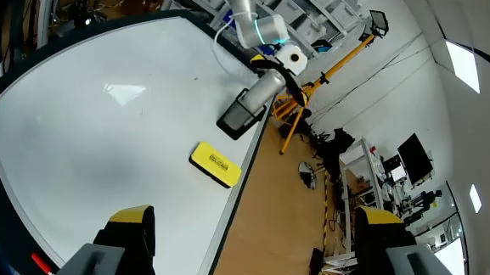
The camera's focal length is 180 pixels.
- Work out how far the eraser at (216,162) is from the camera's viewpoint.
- Roughly 35.8 centimetres.
